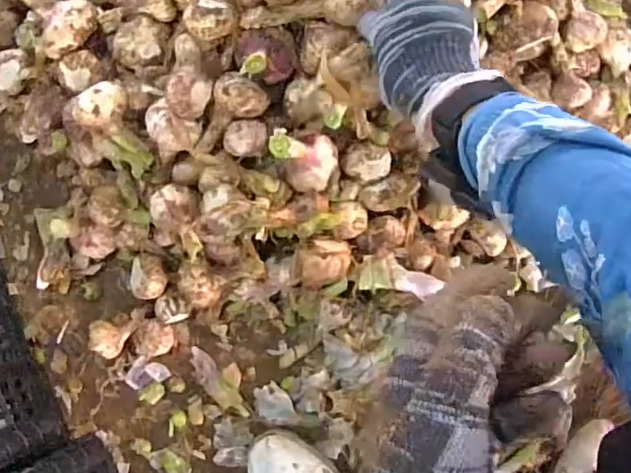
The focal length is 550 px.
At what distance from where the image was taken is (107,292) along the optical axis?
0.648m

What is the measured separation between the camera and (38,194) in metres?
0.649

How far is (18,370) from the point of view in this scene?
1.944 feet

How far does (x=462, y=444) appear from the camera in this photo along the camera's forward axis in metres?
0.179

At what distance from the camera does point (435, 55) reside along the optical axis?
386mm

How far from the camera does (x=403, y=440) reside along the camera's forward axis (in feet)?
0.616

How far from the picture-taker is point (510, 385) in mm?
253
